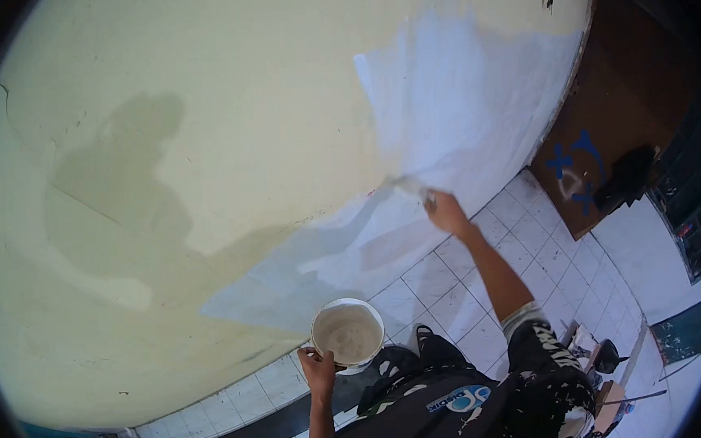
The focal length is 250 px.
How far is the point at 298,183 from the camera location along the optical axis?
45.2 centimetres

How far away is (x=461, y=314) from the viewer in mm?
1440

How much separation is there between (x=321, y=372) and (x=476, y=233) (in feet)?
1.43

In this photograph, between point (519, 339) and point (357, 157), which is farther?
point (357, 157)

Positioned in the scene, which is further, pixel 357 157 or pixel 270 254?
pixel 270 254

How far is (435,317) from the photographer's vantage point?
143.8 centimetres

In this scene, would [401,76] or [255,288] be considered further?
[255,288]

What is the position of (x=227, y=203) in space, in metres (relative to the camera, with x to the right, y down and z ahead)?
(-0.200, -0.027, 0.372)

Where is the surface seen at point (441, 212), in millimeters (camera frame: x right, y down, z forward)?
(191, -14, 505)

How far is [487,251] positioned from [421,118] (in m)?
0.33

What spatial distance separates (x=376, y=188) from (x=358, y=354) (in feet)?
1.61

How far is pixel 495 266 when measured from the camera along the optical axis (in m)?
0.42

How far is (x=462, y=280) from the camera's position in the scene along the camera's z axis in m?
1.52

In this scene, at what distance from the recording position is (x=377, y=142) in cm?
50.5

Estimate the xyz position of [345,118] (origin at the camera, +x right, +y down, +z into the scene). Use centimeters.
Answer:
(-0.9, -17.3, 40.5)

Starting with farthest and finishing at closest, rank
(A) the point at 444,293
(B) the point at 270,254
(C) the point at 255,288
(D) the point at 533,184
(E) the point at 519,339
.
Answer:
1. (D) the point at 533,184
2. (A) the point at 444,293
3. (C) the point at 255,288
4. (B) the point at 270,254
5. (E) the point at 519,339

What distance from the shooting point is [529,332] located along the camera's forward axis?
27.9 cm

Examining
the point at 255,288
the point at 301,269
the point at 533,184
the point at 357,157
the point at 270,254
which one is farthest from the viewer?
the point at 533,184

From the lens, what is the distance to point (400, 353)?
1.27 m

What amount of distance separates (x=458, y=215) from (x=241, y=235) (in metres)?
0.44

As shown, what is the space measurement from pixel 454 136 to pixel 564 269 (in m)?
1.72

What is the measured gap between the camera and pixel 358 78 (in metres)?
0.36

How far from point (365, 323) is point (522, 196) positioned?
1.88 m
